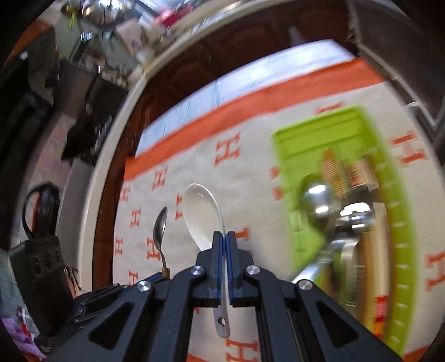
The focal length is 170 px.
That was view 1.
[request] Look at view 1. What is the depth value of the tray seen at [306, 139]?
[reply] 172 mm.
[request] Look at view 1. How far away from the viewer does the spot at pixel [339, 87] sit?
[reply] 180 mm.
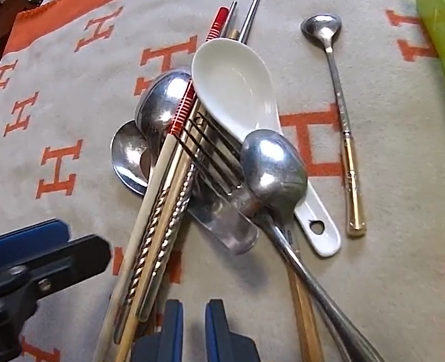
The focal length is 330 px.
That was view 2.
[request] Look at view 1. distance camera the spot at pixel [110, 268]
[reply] 407 mm.
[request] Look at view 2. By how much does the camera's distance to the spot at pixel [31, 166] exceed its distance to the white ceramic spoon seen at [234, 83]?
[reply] 71 mm.
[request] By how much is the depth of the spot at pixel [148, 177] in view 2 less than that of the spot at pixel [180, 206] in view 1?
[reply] 107 mm.
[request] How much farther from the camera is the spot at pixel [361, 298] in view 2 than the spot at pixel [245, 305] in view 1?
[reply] 53 mm.
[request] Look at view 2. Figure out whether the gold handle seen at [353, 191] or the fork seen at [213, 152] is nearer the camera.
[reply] The gold handle.
